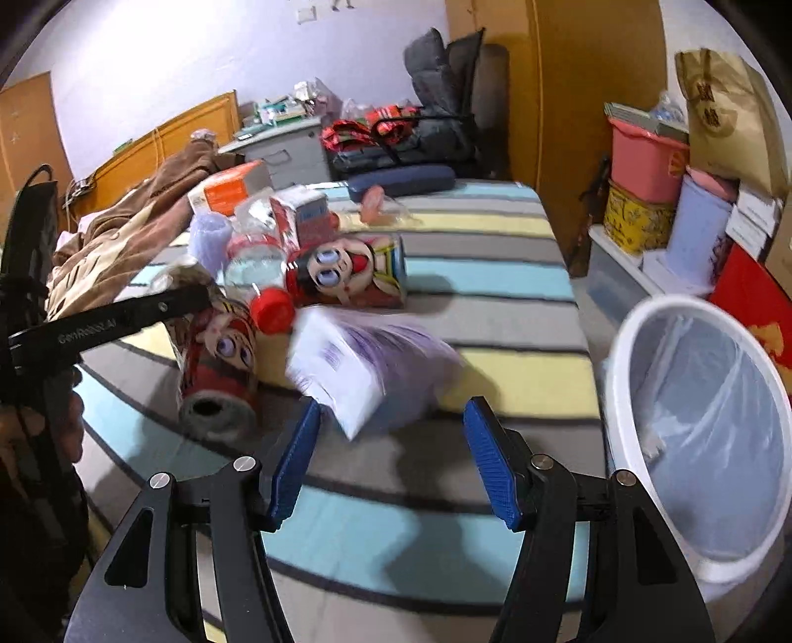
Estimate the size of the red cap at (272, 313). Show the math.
Actual span ≈ 3.1 cm
Edge pixels: (269, 287), (275, 334)
Span in pixels = √((275 − 269)² + (334 − 287)²) = 47 px
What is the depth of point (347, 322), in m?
0.127
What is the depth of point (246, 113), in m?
1.034
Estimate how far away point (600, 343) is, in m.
0.745
